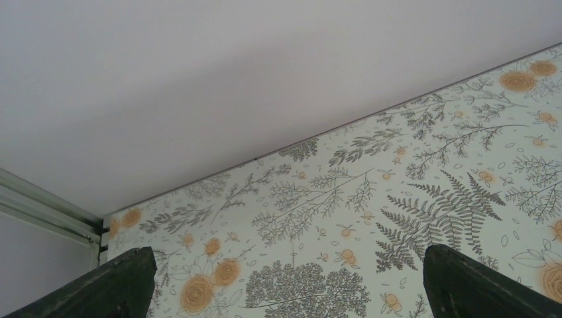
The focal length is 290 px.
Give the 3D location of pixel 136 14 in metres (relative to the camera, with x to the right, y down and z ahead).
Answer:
(-0.129, -0.126, 0.250)

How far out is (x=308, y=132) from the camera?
41.8cm

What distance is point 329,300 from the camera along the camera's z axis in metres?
0.292

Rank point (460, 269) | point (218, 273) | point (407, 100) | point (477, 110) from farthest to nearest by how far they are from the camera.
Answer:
1. point (407, 100)
2. point (477, 110)
3. point (218, 273)
4. point (460, 269)

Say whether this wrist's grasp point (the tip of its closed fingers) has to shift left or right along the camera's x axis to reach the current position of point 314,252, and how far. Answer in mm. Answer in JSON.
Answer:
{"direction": "right", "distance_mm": 35}

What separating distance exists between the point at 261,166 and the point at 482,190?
0.882 ft

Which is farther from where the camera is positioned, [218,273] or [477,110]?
[477,110]

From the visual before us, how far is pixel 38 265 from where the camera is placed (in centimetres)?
34.8

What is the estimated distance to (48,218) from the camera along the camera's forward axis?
372mm

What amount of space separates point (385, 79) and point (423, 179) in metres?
0.139

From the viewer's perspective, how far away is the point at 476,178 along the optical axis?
1.067 feet

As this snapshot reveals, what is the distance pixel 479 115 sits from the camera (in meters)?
0.370

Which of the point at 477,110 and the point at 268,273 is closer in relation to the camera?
the point at 268,273

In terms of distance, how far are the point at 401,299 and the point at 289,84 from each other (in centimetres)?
26.1

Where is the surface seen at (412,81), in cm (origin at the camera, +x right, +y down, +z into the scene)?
(18.0, -10.6, 39.4)

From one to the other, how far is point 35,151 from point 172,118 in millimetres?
159

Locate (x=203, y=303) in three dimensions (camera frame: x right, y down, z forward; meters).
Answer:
(-0.088, 0.163, 0.320)

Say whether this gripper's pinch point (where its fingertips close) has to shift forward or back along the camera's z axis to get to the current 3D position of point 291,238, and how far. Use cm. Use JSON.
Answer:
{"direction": "forward", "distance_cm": 24.4}

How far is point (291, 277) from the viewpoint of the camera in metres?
0.314

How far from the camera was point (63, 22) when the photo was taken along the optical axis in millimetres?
240

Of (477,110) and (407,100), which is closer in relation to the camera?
(477,110)

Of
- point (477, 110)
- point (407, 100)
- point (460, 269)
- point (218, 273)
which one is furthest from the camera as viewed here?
point (407, 100)

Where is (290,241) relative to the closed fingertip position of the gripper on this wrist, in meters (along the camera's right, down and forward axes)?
(0.008, 0.063, 0.242)

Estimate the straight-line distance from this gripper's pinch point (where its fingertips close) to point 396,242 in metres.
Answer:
0.252

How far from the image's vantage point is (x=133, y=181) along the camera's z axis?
0.403 m

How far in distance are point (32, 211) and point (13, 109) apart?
142 millimetres

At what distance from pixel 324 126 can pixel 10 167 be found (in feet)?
1.290
